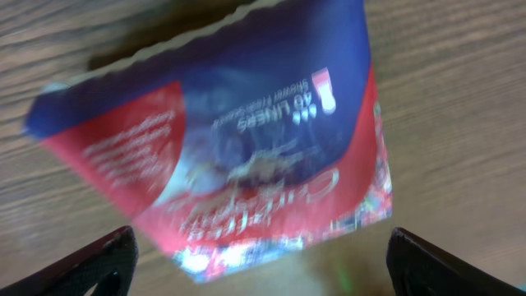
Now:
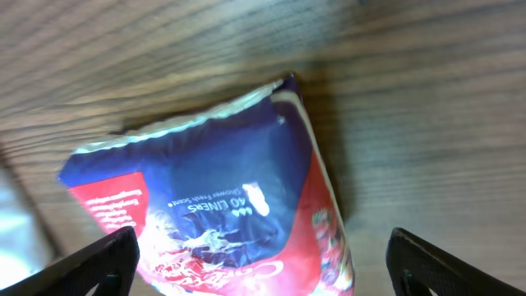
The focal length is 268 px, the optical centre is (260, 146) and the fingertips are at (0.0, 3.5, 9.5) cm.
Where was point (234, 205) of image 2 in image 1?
[298, 105]
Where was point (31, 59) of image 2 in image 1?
out of view
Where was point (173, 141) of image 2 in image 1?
[203, 44]
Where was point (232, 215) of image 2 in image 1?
[292, 120]
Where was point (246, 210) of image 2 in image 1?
[309, 110]
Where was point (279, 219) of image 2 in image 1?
[343, 115]
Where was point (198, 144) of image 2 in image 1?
[245, 39]
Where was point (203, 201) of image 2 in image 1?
[260, 107]
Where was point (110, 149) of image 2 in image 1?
[104, 75]
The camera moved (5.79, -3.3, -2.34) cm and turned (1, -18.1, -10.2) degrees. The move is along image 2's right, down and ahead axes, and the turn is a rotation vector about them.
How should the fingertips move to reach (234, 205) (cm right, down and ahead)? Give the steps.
Same point in image 1: (298, 105)
Lens distortion: small
With the camera's turn undone = (298, 105) rotated by (-1, 18.1, 10.2) degrees = (398, 122)
Disparity in x = 398 - 234 = 164 px
Pixels from centre = 398 - 260 = 138 px
Depth = (focal length · move right - pixels from centre · move ahead) / disparity = (268 · 5.79 - 138 · (-2.34)) / 164 = (1551.72 - (-322.92)) / 164 = 1874.64 / 164 = 11.4 cm
Right of the camera = (x - centre x) · depth / focal length = (234 - 260) · 11.4 / 268 = -1.1 cm
Down from the camera = (y - centre y) · depth / focal length = (205 - 146) · 11.4 / 268 = 2.5 cm
From the fingertips = (right, down, depth) - fingertips = (-1.1, 2.5, 11.4) - (0.0, 3.5, 9.5) = (-1.1, -1.0, 1.9) cm
Between the fingers? no
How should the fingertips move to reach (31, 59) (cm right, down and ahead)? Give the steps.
Same point in image 1: out of view, so can't triangulate
Depth ≈ 16.5 cm
Right of the camera ≈ -14.3 cm
Down from the camera ≈ -5.5 cm
From the fingertips = (right, down, depth) - fingertips = (-14.3, -5.5, 16.5) - (0.0, 3.5, 9.5) = (-14.3, -9.0, 7.0) cm
Between the fingers? no
